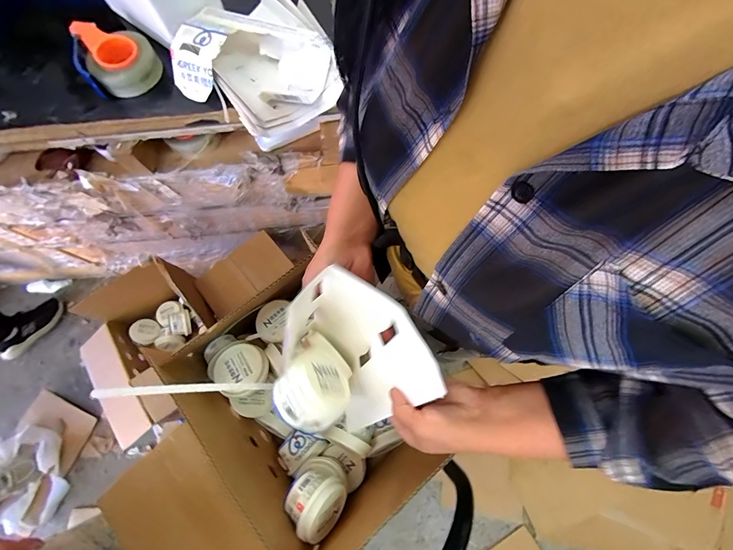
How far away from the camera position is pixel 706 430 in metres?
0.251

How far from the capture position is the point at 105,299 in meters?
0.918

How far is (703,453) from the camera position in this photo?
25.1cm

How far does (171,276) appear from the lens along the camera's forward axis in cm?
93.7

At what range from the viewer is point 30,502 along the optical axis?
116.1 centimetres

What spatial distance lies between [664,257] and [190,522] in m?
0.825

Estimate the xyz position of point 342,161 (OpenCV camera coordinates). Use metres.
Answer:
(-0.028, -0.134, 0.398)

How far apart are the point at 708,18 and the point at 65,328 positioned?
1826 millimetres

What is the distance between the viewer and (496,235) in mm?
209

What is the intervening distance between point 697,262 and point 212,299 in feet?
3.641

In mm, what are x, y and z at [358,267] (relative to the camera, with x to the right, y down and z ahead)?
(-10, -9, 412)

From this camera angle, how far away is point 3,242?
41.33 inches

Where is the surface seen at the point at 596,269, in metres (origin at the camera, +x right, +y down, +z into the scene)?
(0.117, -0.003, 0.171)

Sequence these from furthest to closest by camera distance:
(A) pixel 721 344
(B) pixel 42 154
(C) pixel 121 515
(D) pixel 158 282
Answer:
(D) pixel 158 282 > (B) pixel 42 154 > (C) pixel 121 515 > (A) pixel 721 344

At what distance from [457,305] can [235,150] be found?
0.802 m

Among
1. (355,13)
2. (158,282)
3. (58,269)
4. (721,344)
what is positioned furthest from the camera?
(58,269)

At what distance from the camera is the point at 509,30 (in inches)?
6.36

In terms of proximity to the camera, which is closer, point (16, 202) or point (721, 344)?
point (721, 344)

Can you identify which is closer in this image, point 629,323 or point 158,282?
point 629,323

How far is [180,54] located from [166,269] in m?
0.535

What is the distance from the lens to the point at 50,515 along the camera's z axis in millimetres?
1124

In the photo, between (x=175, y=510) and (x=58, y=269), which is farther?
(x=58, y=269)

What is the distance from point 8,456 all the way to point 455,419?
1.667m
